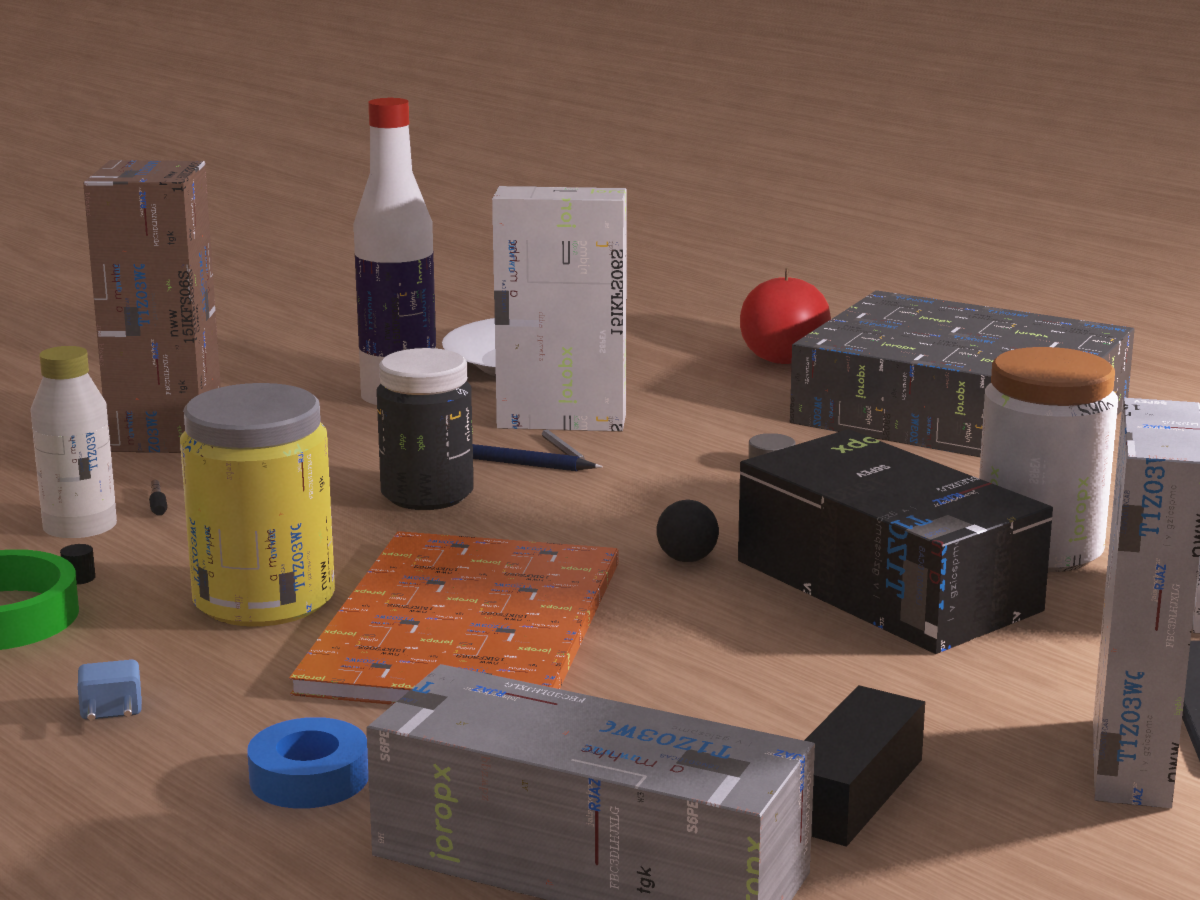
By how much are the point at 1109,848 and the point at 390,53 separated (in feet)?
7.490

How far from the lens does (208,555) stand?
122.2 centimetres

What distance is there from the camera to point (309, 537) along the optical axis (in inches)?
48.31

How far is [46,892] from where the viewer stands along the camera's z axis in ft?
3.175

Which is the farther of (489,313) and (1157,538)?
(489,313)

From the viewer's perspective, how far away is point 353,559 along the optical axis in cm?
132.9

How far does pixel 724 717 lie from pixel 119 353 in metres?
0.584

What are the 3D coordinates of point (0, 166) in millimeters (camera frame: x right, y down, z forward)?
(-687, -325, 2380)

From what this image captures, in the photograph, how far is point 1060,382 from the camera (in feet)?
4.146

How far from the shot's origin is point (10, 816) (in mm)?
1032

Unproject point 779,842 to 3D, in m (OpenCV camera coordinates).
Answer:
(0.080, 0.175, 0.928)

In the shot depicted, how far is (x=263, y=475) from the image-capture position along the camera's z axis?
1.197 meters

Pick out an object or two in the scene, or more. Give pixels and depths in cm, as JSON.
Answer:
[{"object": "pen", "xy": [531, 458], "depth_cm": 147.7}]

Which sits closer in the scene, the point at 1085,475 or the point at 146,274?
the point at 1085,475

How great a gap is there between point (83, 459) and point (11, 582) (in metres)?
0.103

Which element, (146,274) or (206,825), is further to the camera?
(146,274)

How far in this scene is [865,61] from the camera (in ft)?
9.864

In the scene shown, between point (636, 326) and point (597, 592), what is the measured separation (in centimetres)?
57.6
